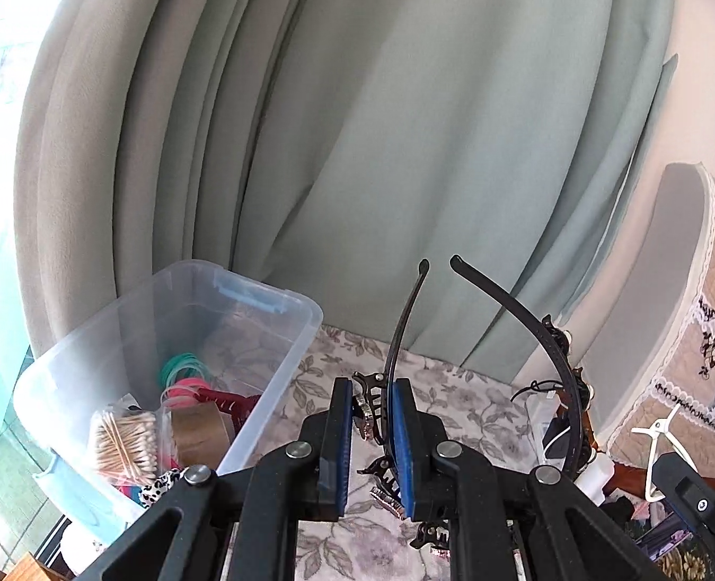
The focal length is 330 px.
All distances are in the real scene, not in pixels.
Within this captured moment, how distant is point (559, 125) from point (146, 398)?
66.2 cm

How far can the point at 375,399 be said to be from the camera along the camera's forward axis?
0.120 meters

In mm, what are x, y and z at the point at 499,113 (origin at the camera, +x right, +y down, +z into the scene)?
(198, -254, 383)

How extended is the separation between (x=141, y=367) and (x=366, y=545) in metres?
0.333

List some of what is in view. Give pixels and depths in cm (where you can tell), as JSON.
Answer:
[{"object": "brown tape roll", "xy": [200, 430], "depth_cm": 26.8}, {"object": "thin black plastic headband", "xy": [529, 319]}, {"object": "clear plastic storage container", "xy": [285, 359]}]

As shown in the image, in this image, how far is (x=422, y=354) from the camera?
0.596 metres

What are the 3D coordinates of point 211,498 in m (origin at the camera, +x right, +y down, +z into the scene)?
(-0.035, 0.048, 0.060)

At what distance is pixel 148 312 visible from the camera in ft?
1.072

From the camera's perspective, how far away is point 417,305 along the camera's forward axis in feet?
1.856

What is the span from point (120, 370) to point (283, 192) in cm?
35.1

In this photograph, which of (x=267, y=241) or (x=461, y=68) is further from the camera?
(x=267, y=241)

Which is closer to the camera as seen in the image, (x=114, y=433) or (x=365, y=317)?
(x=114, y=433)

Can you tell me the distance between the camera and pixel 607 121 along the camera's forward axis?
336 millimetres

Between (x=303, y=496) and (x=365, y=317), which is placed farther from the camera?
(x=365, y=317)

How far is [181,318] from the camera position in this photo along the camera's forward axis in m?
0.388

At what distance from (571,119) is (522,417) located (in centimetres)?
51.9

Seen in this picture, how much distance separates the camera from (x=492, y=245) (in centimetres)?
45.1

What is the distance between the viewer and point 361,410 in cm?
11.6
